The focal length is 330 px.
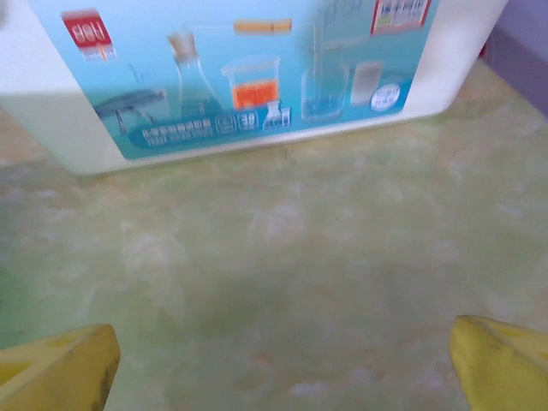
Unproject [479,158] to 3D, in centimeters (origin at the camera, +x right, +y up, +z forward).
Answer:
(13.2, 3.1, 21.4)

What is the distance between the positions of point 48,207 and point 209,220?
0.352 ft

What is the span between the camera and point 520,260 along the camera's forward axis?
0.558ft

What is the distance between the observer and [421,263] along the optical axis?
0.567ft

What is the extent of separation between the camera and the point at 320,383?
0.14 metres

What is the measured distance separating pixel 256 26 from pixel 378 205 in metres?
0.12

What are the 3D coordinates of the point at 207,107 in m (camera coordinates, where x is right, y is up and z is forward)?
(-0.039, 0.056, 0.188)

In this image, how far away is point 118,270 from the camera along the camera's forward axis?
0.18 meters

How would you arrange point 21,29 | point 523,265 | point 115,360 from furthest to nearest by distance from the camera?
point 523,265 > point 21,29 > point 115,360

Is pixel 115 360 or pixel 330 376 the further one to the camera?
pixel 330 376

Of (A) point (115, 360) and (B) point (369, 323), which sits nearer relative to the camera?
(A) point (115, 360)

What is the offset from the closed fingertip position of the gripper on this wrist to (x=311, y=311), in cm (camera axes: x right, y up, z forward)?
(1.5, -1.4, 6.8)

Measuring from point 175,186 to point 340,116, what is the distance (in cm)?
11.6

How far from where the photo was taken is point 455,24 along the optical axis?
0.18 meters

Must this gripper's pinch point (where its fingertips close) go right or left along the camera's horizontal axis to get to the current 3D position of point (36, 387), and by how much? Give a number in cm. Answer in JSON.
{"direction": "left", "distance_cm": 4.9}

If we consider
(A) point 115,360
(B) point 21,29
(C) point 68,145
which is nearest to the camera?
(A) point 115,360

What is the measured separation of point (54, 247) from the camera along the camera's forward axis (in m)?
0.19

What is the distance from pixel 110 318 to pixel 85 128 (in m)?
0.10

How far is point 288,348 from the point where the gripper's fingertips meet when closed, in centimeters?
6.5

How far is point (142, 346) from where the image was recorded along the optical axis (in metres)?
0.16

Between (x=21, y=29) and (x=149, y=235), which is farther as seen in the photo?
(x=149, y=235)

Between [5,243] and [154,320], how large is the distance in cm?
11.2

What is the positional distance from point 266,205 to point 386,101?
0.10 meters

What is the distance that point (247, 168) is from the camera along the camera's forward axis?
0.727 ft

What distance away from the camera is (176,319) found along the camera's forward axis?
0.16 m

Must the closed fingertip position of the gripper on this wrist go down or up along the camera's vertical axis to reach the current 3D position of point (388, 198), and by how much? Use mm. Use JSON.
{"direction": "up", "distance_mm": 41}

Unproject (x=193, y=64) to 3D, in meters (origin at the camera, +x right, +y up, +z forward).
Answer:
(-0.041, 0.071, 0.165)
